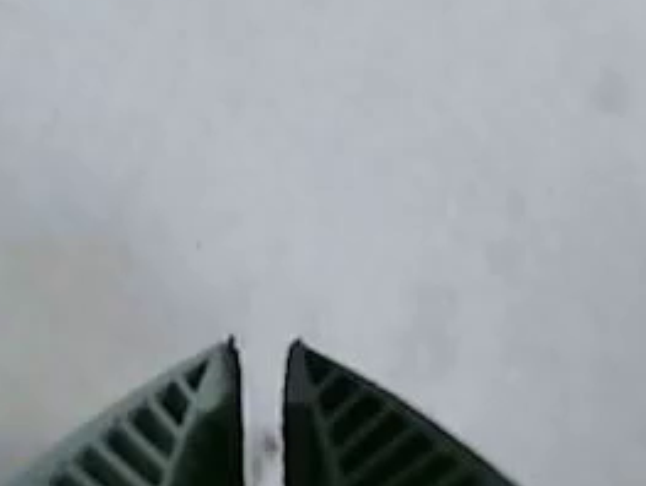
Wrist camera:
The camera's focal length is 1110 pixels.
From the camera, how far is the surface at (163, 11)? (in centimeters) That's 19.3 cm.
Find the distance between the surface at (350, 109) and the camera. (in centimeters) I'd say 19.2 cm.
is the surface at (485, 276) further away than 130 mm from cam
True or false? true
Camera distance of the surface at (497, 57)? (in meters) Roughly 0.199 m.
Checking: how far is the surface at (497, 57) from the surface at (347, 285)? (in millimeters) 51 mm
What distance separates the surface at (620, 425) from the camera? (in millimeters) About 183 mm.
